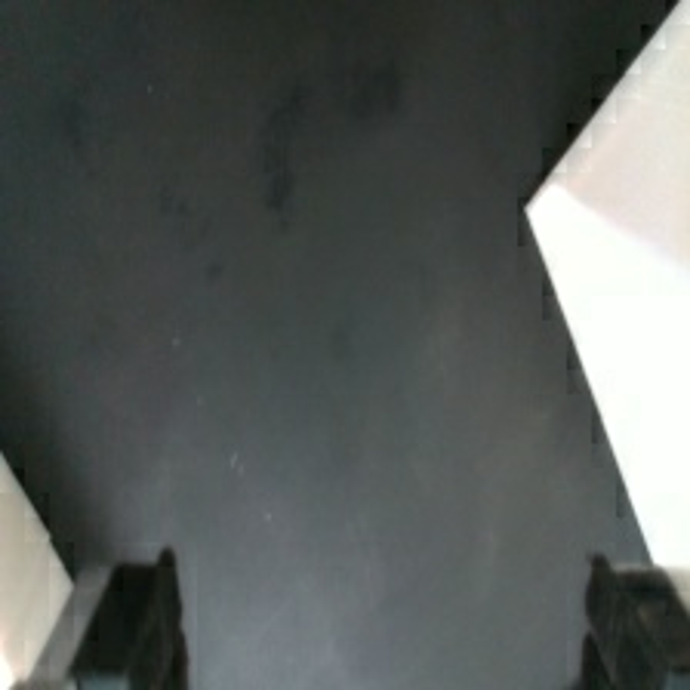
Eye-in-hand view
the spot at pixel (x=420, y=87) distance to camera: 13.9 centimeters.
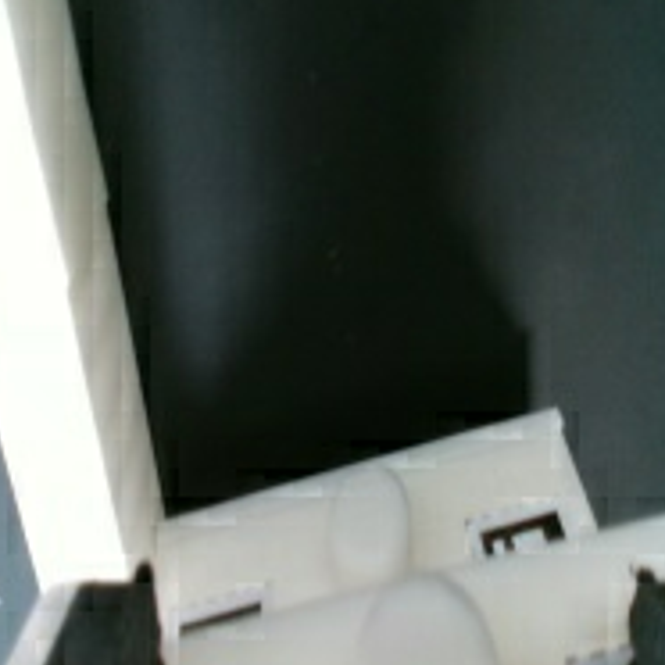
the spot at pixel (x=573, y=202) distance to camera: 15.1 centimeters.
